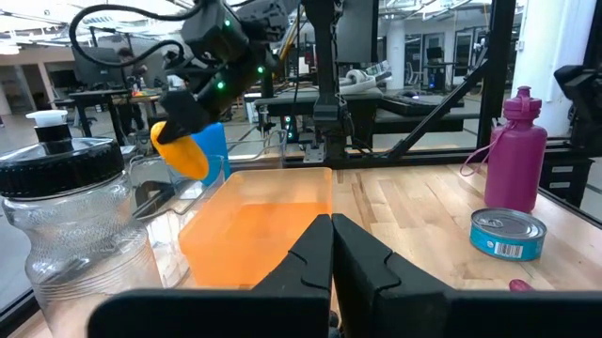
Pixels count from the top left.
forward gap from the jaw tips along the gripper's pointing direction to the can at (509, 231):
0.241 metres
Vertical end effector aim correction toward the can at (509, 231) (wrist cam):
Down
